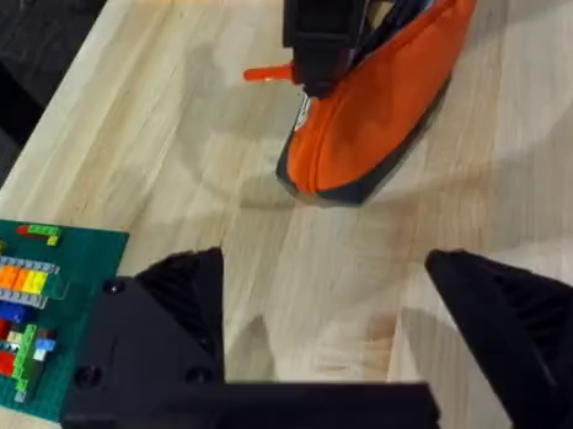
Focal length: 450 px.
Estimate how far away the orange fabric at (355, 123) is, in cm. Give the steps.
True span ≈ 16.5 cm
Edge pixels: (289, 176), (464, 37)
Apparent span = sqrt((464 - 289)^2 + (176 - 37)^2) = 223 px
Depth = focal length * true span / apparent span = 450 * 16.5 / 223 = 33.3 cm
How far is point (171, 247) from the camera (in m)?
0.38
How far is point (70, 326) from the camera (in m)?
0.37
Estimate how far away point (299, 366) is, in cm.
31.1
